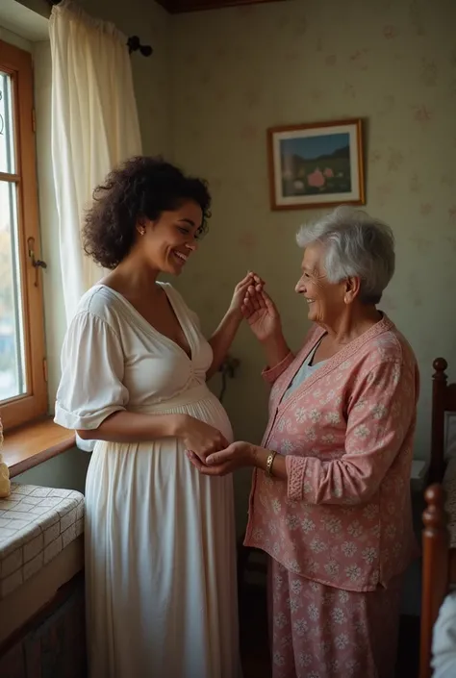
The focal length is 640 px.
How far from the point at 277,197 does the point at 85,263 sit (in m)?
0.98

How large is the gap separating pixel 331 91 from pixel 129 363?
150 cm

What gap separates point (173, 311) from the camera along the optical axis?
1875mm

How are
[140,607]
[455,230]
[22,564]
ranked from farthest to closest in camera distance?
[455,230], [140,607], [22,564]

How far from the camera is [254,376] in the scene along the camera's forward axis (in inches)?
108

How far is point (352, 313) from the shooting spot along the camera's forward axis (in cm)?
169

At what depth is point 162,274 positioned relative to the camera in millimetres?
2672

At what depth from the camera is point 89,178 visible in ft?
6.43

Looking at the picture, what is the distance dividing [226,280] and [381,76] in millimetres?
1003

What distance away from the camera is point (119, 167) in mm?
1962

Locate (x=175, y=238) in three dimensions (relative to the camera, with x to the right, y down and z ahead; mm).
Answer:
(-140, -270, 1709)

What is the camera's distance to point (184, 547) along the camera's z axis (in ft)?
5.58

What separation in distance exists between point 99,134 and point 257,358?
46.0 inches

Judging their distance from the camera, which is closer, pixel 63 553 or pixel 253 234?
pixel 63 553

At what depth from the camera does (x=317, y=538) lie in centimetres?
167

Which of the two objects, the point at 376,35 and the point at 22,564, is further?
the point at 376,35

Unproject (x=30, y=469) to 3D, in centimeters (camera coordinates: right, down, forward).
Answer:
(-56, 37, 180)

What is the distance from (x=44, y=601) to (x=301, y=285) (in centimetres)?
104

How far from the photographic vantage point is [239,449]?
5.21ft

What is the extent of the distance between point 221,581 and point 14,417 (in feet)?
2.64

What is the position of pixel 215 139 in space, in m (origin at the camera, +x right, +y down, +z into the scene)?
(-0.05, -0.84, 2.69)

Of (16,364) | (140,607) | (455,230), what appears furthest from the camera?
(455,230)

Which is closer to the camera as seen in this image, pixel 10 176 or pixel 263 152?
pixel 10 176
